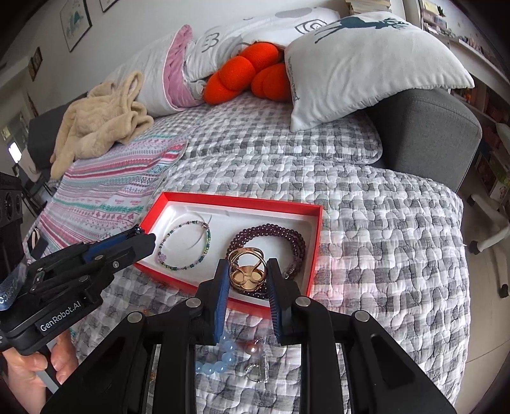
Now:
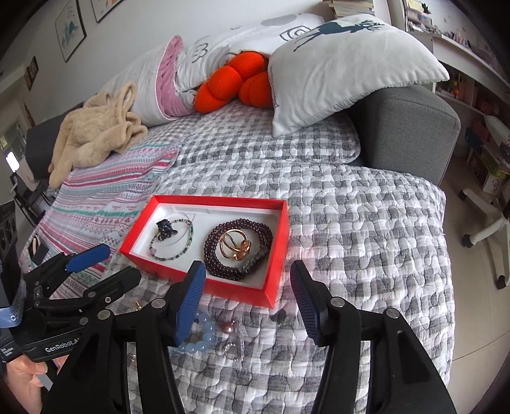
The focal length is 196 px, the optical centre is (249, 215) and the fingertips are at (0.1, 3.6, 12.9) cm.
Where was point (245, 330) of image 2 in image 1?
[270, 349]
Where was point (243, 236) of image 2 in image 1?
[270, 244]
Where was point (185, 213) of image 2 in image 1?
[200, 214]
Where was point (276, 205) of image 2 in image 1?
[310, 210]
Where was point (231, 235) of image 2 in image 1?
[255, 243]
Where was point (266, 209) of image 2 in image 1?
[298, 214]
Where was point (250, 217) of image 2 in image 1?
[279, 223]
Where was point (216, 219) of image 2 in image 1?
[237, 223]
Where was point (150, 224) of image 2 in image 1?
[158, 225]
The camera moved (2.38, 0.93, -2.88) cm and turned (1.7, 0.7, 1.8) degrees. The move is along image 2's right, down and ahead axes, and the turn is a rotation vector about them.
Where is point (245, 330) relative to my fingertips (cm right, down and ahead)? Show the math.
Same point in image 1: (270, 349)
Lens distortion: too large to triangulate
Depth ≈ 16.8 cm
Right of the camera ≈ -0.4 cm
Down from the camera ≈ 11.3 cm
Offset = (right, down, depth) − fingertips = (-0.4, 11.3, 16.8) − (0.1, 3.6, 12.9) = (-0.5, 7.7, 3.9) cm
Is that point where the fingertips would close? no
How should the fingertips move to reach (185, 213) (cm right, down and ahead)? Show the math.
Same point in image 1: (200, 214)
Lens distortion: small
Without the rotation = (200, 214) rotated by (-1.7, -0.7, -1.8) degrees = (198, 221)
Parallax in x = 198 − 185 = 13 px
Pixels from centre = 198 − 249 = -51 px
Depth = (focal length × move right − pixels from centre × move ahead) / parallax = (196 × 2.38 − (-51) × (-2.88)) / 13 = (466.48 − 146.88) / 13 = 319.6 / 13 = 24.6 cm
Right of the camera ≈ -8.3 cm
Down from the camera ≈ -0.2 cm
Offset = (right, down, depth) − fingertips = (-8.3, -0.2, 24.6) − (0.1, 3.6, 12.9) = (-8.4, -3.8, 11.7) cm
Is that point where the fingertips would close? no
